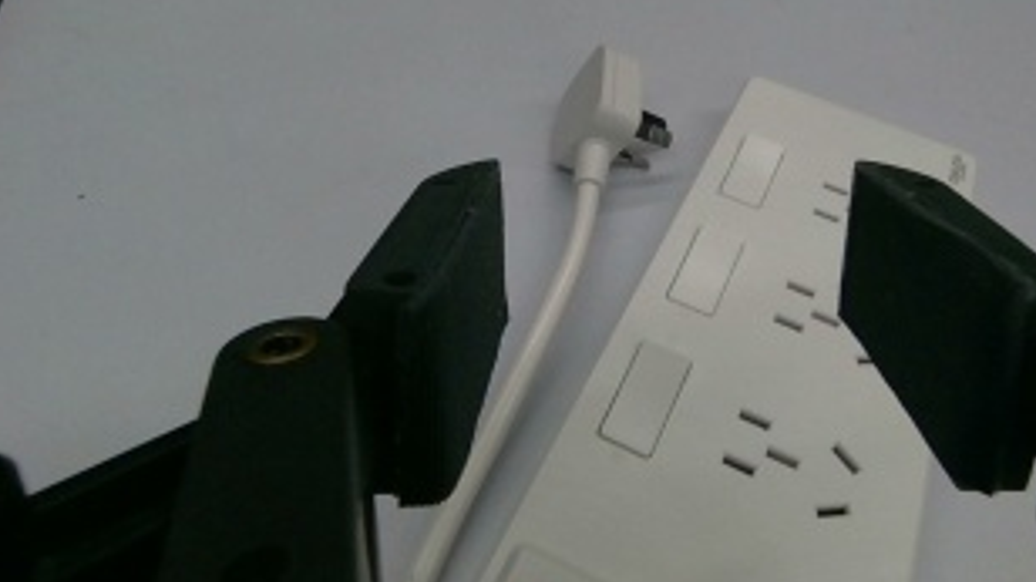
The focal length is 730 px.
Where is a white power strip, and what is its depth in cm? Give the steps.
Pixel: (724, 496)
Endpoints: (615, 333), (922, 486)
Size in pixels = √((922 − 615)² + (486 − 333)²) = 343 px
True size ≈ 8.3 cm
Depth = focal length × true size ÷ size in pixels = 730 × 8.3 ÷ 343 = 17.7 cm
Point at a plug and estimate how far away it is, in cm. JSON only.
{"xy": [607, 132], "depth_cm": 23.8}
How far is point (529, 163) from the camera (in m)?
0.26
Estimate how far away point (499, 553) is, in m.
0.15
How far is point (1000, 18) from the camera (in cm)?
35.9
